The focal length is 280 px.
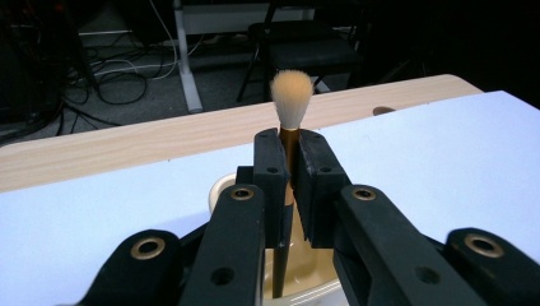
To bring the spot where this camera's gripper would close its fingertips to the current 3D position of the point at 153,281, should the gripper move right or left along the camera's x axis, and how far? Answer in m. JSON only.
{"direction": "left", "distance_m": 0.031}

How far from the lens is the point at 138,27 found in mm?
1658

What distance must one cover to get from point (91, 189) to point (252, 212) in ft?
0.92

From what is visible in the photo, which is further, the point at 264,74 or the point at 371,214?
the point at 264,74

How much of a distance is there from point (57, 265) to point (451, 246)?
28.0cm

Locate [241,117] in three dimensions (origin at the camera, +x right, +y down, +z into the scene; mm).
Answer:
(-43, -53, 414)

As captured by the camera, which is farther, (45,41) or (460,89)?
(45,41)

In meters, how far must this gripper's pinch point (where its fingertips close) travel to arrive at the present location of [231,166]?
0.21

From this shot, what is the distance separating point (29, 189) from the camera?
0.904ft

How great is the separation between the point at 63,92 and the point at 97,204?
4.951 feet

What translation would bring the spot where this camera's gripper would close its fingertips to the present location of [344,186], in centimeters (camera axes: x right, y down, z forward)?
(1.3, 0.3, -3.0)

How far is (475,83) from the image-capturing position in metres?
1.10

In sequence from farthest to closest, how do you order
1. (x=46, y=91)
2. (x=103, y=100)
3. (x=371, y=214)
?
(x=103, y=100) > (x=46, y=91) > (x=371, y=214)

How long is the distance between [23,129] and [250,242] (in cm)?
153.2

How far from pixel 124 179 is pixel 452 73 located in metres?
1.35

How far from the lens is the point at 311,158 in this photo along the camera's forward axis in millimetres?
92

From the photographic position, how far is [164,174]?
30.2 centimetres

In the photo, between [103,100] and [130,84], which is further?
[130,84]

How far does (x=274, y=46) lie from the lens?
105.7 cm

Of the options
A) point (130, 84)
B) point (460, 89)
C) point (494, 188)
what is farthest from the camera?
point (130, 84)

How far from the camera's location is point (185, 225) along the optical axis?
0.26m

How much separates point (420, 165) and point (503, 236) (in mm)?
107

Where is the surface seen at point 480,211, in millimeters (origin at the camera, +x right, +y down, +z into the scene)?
(232, 64, 301)

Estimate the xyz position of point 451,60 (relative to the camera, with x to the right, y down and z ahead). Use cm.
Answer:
(77.8, -39.6, 117.5)

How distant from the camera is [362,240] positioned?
63mm

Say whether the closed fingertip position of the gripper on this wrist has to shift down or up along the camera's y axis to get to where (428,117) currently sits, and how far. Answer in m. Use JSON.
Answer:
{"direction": "up", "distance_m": 0.061}

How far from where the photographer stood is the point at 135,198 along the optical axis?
0.28 meters
